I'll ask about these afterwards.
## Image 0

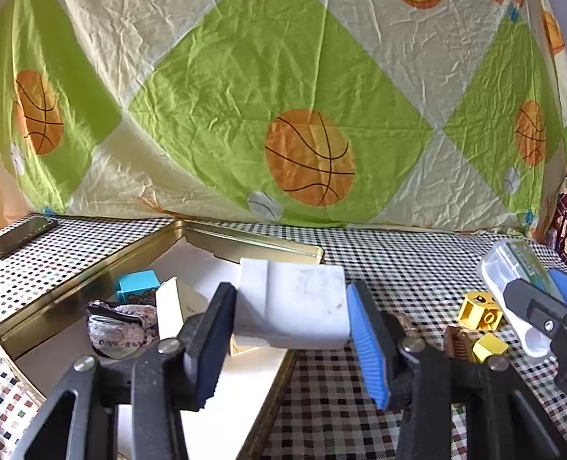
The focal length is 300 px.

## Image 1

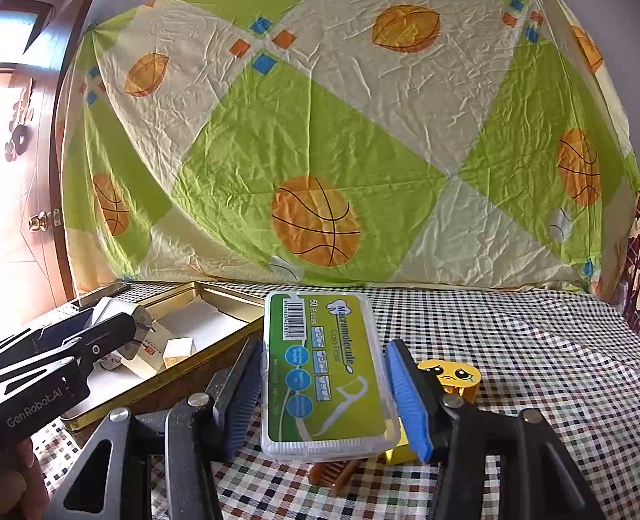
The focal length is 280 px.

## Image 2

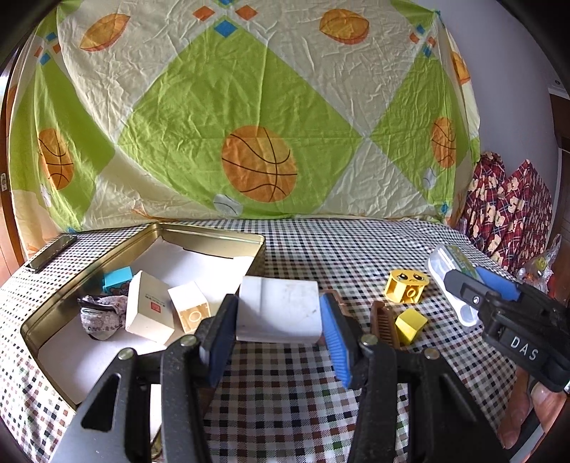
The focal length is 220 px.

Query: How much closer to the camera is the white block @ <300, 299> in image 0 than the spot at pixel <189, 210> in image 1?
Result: 0.412 m.
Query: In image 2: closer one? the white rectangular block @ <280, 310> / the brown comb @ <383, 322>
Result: The white rectangular block.
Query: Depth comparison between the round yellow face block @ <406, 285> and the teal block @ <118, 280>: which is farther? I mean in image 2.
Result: The round yellow face block.
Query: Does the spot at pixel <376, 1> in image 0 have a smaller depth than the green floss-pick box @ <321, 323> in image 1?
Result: No.
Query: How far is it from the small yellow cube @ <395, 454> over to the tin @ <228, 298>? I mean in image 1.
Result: ~0.319 m.
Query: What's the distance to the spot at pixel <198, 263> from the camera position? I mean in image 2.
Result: ~0.302 m.
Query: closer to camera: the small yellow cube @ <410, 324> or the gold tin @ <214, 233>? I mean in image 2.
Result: The small yellow cube.
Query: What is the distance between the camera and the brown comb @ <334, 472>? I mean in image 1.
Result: ~0.148 m.
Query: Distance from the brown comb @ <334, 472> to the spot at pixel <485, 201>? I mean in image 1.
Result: ~0.459 m.
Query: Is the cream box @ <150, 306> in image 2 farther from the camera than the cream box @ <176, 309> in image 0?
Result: No.
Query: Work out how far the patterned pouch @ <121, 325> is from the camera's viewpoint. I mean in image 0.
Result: ~0.190 m.
